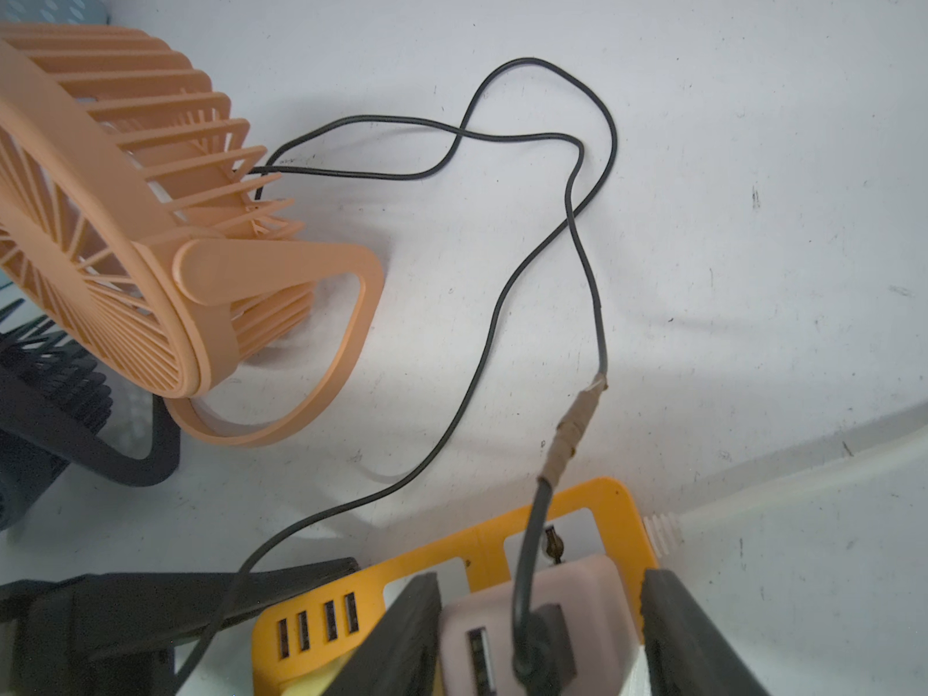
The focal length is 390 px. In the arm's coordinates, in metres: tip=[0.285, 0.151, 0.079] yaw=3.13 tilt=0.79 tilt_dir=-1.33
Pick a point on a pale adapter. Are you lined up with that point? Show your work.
Pale adapter: at (589, 602)
Going straight down, the gripper lands at: (530, 586)
Gap right in the image ≈ 0.015 m
Gap up in the image ≈ 0.000 m
Image right, in the arm's axes = (cos(yaw), sin(yaw)) = (cos(3.13), sin(3.13)) = (-1.000, 0.012)
Image up, in the arm's axes = (-sin(yaw), cos(yaw)) = (-0.012, -1.000)
Move = gap right · image right + gap up · image up = 0.015 · (-1.000, 0.012) + 0.000 · (-0.012, -1.000) = (-0.015, 0.000) m
Goal = tip + move = (0.285, 0.151) + (-0.015, 0.000) = (0.270, 0.151) m
Length of the move = √((-0.015)² + 0.000²) = 0.015 m
Lined up (within 0.02 m)? 0.015 < 0.02, so yes
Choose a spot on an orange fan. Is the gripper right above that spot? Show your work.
Orange fan: at (82, 211)
Going straight down, the gripper lands at: (530, 586)
Gap right in the image ≈ -0.126 m
Gap up in the image ≈ 0.093 m
Image right, in the arm's axes = (cos(yaw), sin(yaw)) = (cos(3.13), sin(3.13)) = (-1.000, 0.012)
Image up, in the arm's axes = (-sin(yaw), cos(yaw)) = (-0.012, -1.000)
Move = gap right · image right + gap up · image up = -0.126 · (-1.000, 0.012) + 0.093 · (-0.012, -1.000) = (0.125, -0.095) m
Goal = tip + move = (0.285, 0.151) + (0.125, -0.095) = (0.410, 0.056) m
Length of the move = √(0.125² + (-0.095)²) = 0.157 m
Lined up (within 0.02 m)? 0.157 ≥ 0.02, so no
